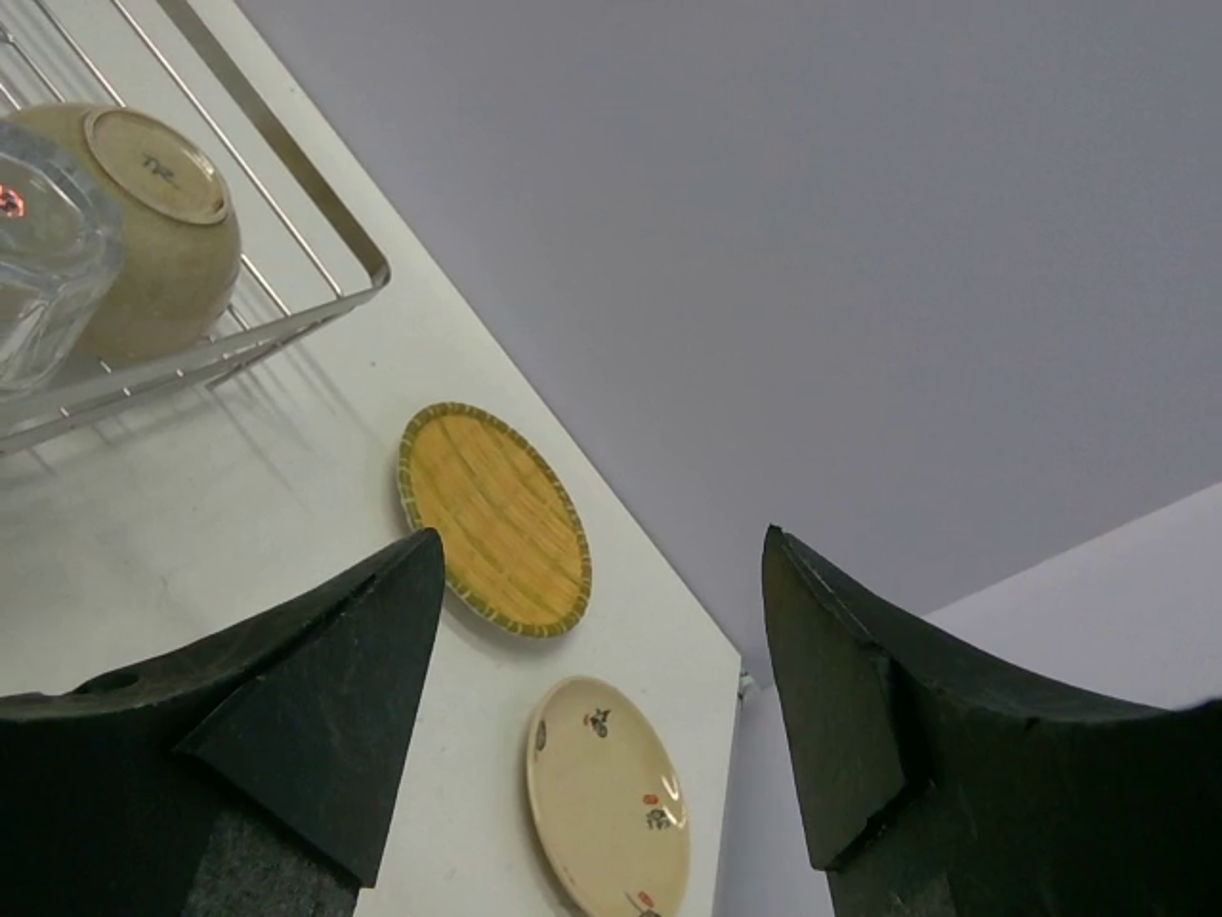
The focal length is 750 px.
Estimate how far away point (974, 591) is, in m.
0.676
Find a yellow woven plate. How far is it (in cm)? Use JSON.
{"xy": [478, 482], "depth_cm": 53.1}
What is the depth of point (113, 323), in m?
0.302
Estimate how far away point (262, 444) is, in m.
0.404
